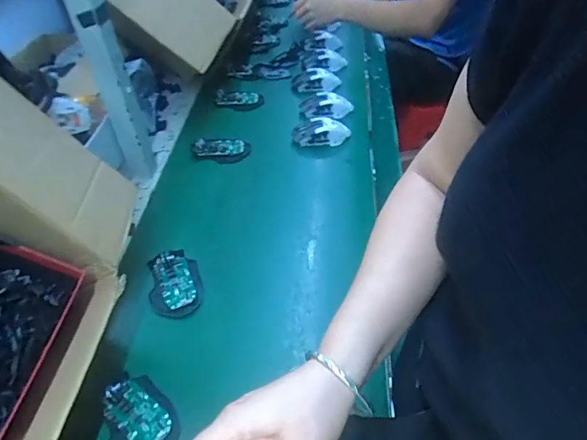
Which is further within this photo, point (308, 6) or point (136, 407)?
point (308, 6)

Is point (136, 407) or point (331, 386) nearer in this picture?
point (331, 386)

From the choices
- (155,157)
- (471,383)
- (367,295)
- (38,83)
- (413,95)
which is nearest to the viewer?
(471,383)

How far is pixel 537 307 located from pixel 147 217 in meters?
0.65

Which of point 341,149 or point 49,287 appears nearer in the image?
point 49,287

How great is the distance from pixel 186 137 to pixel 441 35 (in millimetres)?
870

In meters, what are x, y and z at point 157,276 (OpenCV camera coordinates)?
(-0.203, 0.085, 0.648)

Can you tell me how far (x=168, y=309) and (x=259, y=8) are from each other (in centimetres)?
103.1

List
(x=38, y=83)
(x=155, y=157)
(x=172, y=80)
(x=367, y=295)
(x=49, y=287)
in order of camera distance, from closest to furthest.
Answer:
(x=367, y=295) → (x=49, y=287) → (x=38, y=83) → (x=155, y=157) → (x=172, y=80)

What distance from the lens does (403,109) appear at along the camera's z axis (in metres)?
1.50

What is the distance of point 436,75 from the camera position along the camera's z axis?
4.804ft

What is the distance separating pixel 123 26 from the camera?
843mm

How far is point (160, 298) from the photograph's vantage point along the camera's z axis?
61.9 cm

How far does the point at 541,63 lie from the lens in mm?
222

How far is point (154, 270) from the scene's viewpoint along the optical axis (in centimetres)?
65.5

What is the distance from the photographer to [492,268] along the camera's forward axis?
23.8cm

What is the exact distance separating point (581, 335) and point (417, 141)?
1.40 metres

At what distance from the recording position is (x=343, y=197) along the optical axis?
33.53 inches

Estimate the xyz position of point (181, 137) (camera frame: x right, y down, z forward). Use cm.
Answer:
(-23.1, -17.0, 89.2)

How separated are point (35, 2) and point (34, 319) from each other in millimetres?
707

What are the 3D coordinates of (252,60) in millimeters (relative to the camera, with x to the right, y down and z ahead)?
(-107, -414, 1126)

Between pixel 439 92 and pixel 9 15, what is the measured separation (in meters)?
1.25

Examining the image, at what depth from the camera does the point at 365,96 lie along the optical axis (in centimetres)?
100.3
